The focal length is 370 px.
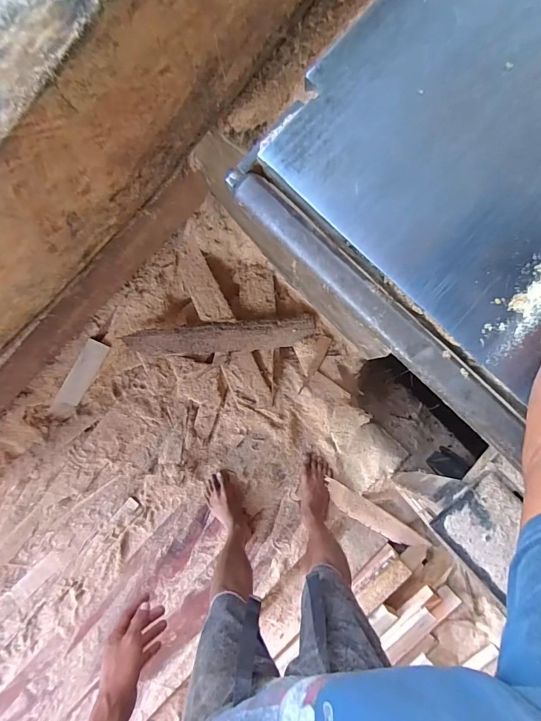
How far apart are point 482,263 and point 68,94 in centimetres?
52.1

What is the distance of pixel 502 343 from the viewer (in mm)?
454

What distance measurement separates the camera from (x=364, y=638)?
1.903 feet

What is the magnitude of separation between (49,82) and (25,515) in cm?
137.2

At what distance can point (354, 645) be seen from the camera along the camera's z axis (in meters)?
0.573

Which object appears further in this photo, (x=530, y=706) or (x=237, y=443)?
(x=237, y=443)

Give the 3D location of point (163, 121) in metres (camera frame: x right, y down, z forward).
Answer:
(-0.145, -0.324, 0.498)

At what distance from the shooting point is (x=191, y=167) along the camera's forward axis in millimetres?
926

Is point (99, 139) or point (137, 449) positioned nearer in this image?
point (99, 139)

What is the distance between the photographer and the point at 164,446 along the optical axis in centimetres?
126.3

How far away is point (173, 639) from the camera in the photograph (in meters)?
1.239

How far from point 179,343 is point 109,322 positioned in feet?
0.777

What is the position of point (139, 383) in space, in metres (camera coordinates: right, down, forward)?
(-0.446, 0.078, 1.251)

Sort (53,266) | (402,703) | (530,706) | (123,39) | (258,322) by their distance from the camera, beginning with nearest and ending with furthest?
(530,706) < (402,703) < (123,39) < (53,266) < (258,322)

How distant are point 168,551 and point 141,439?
39.3cm

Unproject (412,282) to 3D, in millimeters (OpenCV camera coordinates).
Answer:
(181, -99, 467)

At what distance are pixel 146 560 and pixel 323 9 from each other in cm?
148.6

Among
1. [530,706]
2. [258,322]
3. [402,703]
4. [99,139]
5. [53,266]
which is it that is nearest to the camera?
[530,706]

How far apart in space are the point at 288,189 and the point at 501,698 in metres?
0.512

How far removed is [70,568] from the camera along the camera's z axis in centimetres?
128.8

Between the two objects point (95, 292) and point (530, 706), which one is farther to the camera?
point (95, 292)

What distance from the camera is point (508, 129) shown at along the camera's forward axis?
18.12 inches

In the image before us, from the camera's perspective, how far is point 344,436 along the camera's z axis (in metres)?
1.180
